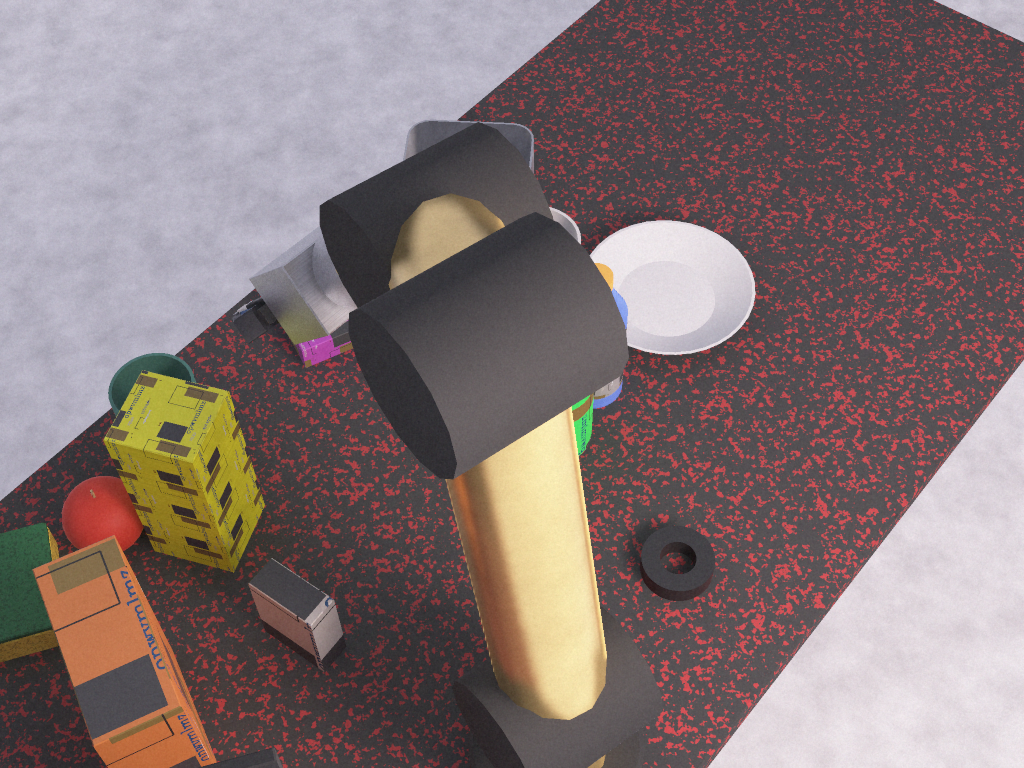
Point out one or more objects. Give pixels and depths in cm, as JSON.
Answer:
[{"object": "box", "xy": [120, 662], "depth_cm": 98.4}]

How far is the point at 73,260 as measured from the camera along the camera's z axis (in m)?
2.437

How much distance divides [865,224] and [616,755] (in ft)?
2.150

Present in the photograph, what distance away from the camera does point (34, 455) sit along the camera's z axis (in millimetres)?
2205

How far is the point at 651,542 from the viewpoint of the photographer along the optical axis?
124.1 cm

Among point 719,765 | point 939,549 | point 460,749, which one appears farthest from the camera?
point 939,549

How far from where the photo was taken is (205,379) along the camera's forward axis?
1376 mm

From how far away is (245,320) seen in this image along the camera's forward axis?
104.0 cm

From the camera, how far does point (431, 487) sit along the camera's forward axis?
1300mm

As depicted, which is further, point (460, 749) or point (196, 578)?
point (196, 578)

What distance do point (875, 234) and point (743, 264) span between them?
0.159 metres

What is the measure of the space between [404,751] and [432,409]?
515 mm

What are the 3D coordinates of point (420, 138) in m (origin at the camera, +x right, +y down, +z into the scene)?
(-0.097, -0.260, 1.488)

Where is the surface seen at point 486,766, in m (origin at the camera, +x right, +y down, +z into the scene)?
(-0.020, 0.302, 1.109)

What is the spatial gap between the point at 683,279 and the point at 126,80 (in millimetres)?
1632

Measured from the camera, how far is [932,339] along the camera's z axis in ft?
4.556

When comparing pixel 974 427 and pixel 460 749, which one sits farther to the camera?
pixel 974 427

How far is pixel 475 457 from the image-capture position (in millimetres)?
754
